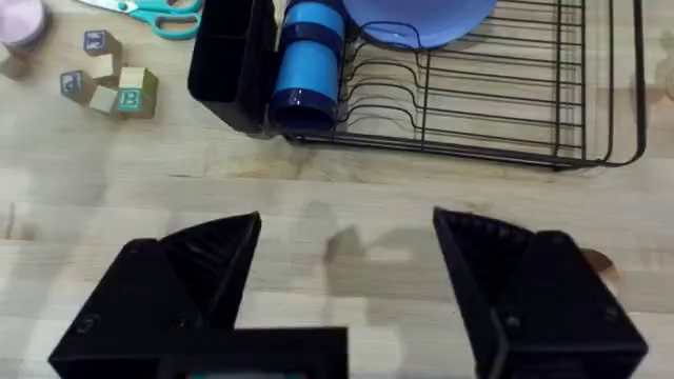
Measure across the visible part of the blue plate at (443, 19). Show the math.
True span ≈ 14.4 cm
Edge pixels: (357, 24), (479, 24)
Span in the image = 479 − 357 = 122 px
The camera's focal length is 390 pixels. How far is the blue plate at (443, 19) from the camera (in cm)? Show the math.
Distance from the camera = focal length × true span / span in the image = 390 × 14.4 / 122 = 46.0 cm
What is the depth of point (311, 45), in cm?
42.8
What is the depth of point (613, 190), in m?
0.466
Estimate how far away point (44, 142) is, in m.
0.510
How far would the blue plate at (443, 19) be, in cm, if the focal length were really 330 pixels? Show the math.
Distance from the camera = focal length × true span / span in the image = 330 × 14.4 / 122 = 39.0 cm
